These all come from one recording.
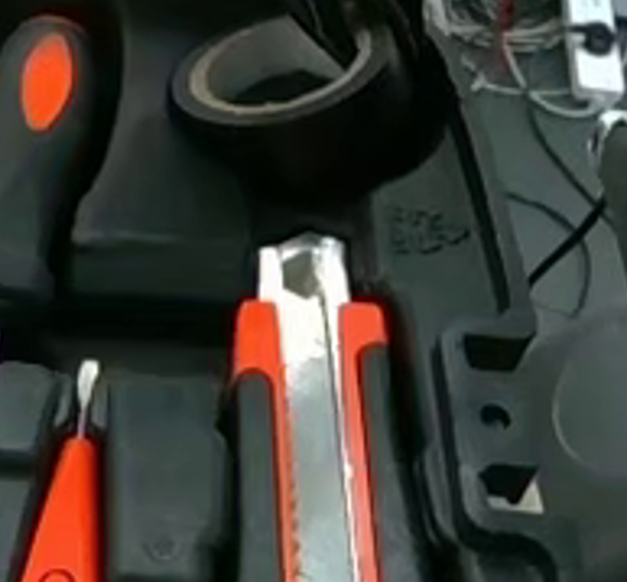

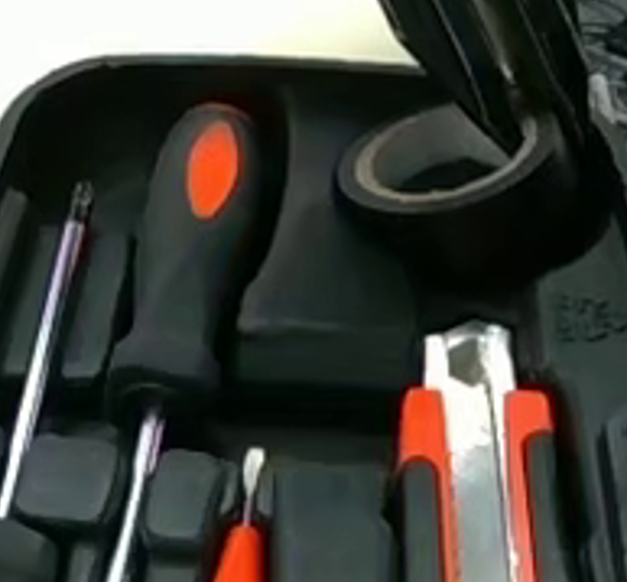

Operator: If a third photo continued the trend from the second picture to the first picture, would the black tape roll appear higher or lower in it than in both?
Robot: higher
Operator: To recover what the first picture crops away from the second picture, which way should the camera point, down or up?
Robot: up
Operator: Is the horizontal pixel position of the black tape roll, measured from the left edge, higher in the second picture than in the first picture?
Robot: yes
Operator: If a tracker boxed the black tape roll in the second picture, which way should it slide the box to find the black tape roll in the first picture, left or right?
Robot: left
